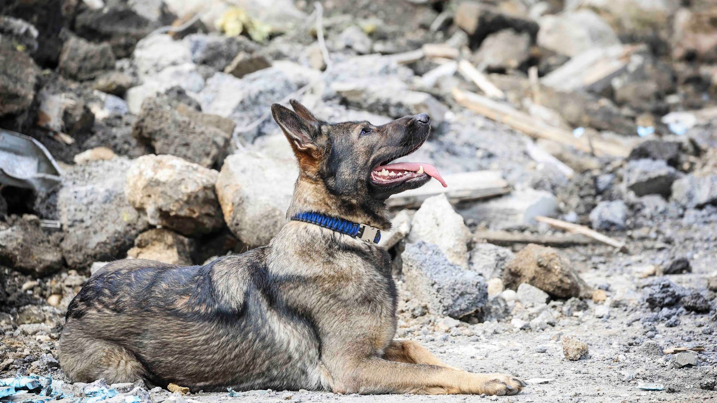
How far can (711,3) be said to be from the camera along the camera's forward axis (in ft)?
71.7

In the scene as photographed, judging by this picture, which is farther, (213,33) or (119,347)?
(213,33)

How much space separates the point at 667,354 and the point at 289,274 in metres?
3.30

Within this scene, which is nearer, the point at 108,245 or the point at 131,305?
the point at 131,305

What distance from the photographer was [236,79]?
37.7ft

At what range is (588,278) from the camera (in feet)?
26.2

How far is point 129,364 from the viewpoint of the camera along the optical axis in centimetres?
469

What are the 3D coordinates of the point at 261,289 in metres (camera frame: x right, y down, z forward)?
(-0.74, 0.67, 4.83)

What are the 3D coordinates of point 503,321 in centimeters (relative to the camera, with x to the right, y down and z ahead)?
(152, 125, 662)

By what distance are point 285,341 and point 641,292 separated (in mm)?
4484

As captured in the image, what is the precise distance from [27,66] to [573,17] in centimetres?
1569

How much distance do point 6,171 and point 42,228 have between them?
2.56 ft

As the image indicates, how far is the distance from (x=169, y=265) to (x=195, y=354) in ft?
3.37

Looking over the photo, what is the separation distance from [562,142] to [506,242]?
4.44 m

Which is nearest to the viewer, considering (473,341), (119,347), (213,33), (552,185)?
(119,347)

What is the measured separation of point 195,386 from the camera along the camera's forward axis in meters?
4.79

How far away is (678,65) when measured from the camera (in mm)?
20156

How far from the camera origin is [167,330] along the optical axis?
185 inches

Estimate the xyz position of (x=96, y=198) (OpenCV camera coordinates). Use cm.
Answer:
(-326, -4, 789)

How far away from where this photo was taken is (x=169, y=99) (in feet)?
31.9

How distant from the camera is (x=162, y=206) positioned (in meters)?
7.14

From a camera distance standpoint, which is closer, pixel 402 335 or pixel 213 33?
pixel 402 335

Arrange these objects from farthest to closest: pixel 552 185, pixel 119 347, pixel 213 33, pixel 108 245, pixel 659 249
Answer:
pixel 213 33
pixel 552 185
pixel 659 249
pixel 108 245
pixel 119 347
